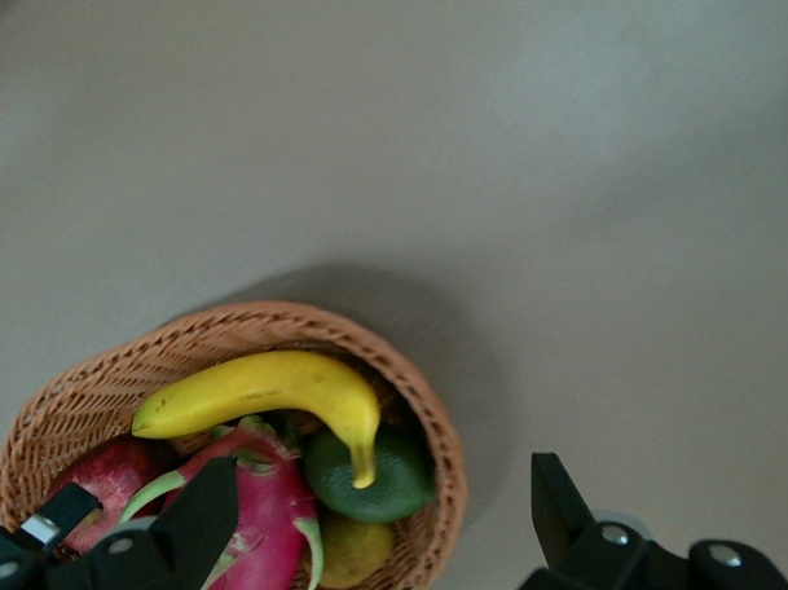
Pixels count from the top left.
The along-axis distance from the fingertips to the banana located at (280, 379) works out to 165 mm.
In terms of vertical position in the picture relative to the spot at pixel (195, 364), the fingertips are further down.
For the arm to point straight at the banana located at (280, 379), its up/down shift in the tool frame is 24 mm down.
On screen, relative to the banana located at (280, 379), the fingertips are lower.
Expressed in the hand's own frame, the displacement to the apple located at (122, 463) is 187 mm to the left, 83 mm down and 165 mm forward.
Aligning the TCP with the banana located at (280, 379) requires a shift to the left.
